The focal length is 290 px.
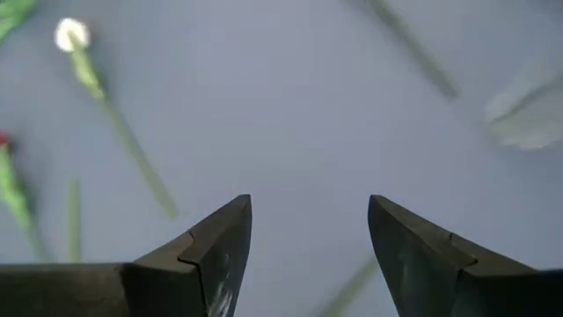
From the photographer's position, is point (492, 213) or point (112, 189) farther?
point (112, 189)

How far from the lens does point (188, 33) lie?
0.360m

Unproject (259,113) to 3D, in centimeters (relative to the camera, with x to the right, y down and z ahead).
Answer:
(-2.8, -4.9, 30.1)

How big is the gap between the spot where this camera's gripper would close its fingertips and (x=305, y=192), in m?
0.156

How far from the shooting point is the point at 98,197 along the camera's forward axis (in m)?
0.323

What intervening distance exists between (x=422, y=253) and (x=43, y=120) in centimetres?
48.6

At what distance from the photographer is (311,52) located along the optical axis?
306 millimetres

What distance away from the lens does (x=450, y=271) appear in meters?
0.061

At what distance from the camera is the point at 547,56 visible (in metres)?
0.245

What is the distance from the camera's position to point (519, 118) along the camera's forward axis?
0.778ft

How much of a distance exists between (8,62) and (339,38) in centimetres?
50.8

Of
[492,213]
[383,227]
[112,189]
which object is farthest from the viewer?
[112,189]

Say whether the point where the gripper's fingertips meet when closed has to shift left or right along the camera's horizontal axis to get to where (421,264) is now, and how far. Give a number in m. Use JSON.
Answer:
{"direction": "right", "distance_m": 0.024}

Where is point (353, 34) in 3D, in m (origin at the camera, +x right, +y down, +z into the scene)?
(0.072, -0.132, 0.299)

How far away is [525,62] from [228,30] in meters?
0.306

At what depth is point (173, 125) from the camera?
324 mm

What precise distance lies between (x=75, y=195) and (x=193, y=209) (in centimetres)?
16.1

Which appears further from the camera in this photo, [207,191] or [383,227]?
[207,191]

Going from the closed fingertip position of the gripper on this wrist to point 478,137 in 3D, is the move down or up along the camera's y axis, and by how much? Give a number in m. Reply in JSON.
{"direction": "up", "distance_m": 0.037}

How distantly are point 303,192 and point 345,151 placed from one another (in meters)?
0.055

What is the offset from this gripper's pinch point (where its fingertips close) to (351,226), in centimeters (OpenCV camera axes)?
(4.6, 3.9, 13.7)

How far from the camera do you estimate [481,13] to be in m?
0.271

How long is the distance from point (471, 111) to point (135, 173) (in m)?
0.344

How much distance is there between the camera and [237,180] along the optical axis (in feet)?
0.935

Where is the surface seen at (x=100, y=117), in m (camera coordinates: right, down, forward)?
(-0.234, -0.053, 0.357)

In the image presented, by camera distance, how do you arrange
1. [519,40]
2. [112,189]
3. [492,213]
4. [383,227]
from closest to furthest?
[383,227], [492,213], [519,40], [112,189]

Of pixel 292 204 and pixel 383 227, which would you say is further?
pixel 292 204
